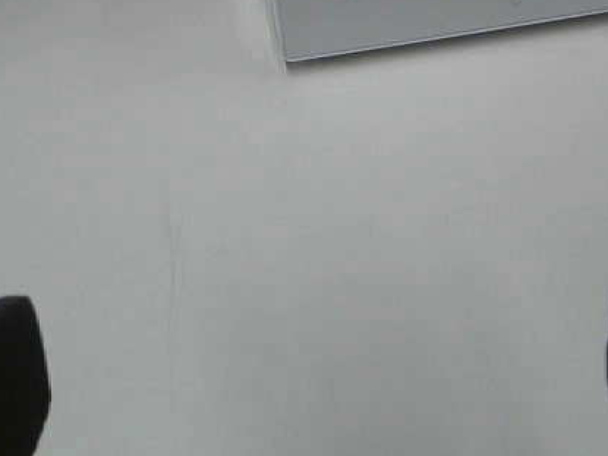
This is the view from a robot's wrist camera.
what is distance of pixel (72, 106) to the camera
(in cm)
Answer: 53.6 cm
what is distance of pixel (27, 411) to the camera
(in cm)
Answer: 11.8 cm
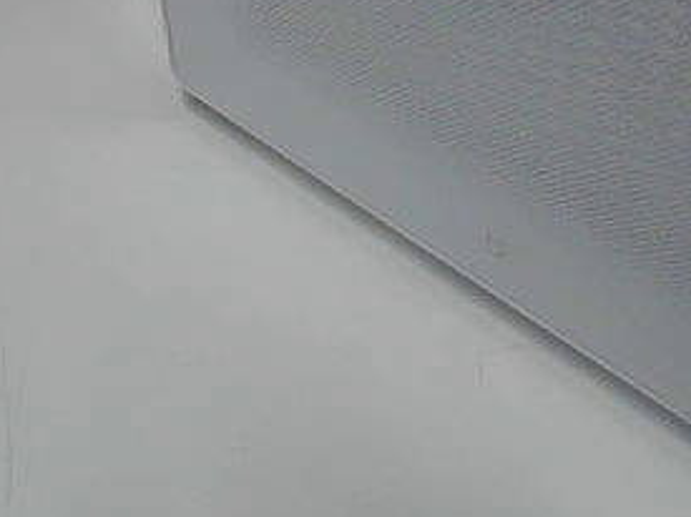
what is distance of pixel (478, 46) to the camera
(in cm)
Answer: 38.5 cm
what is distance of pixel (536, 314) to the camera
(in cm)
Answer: 45.1 cm
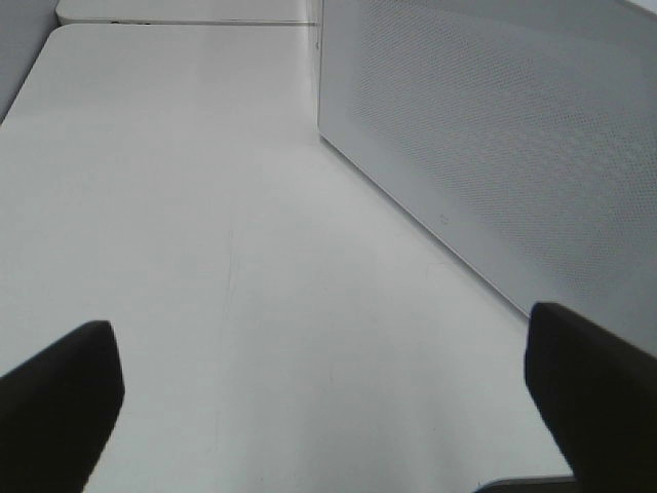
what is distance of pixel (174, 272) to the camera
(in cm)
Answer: 42.6 cm
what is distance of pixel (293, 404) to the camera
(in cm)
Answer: 35.6 cm
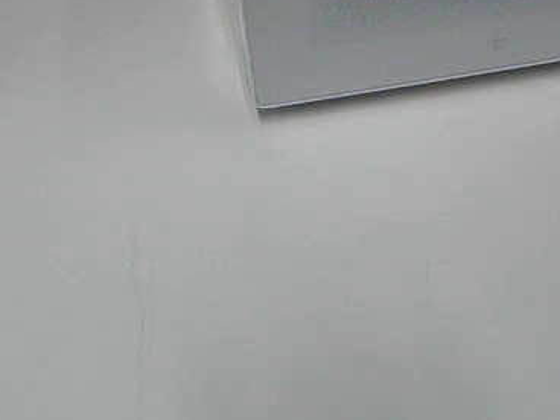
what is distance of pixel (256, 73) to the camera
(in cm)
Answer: 51.0 cm
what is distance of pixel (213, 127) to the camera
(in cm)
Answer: 54.9 cm
